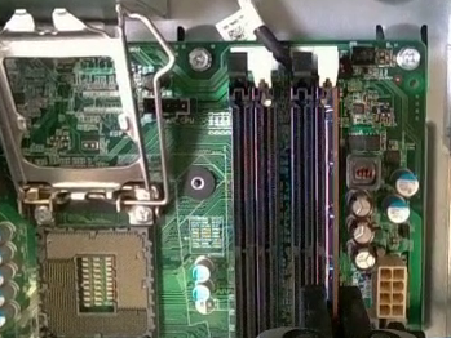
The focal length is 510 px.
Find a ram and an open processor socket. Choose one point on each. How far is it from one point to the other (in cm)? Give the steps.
Ram: at (331, 177), depth ≈ 17.1 cm
Open processor socket: at (88, 279), depth ≈ 18.4 cm
Offset across the image ≈ 9.5 cm
Depth offset = 18.4 - 17.1 = 1.3 cm
Total distance = √(offset across the image² + depth offset²) = √(9.5² + 1.3²) = 9.6 cm
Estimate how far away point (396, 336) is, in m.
0.122
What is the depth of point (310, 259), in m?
0.174
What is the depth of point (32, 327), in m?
0.187
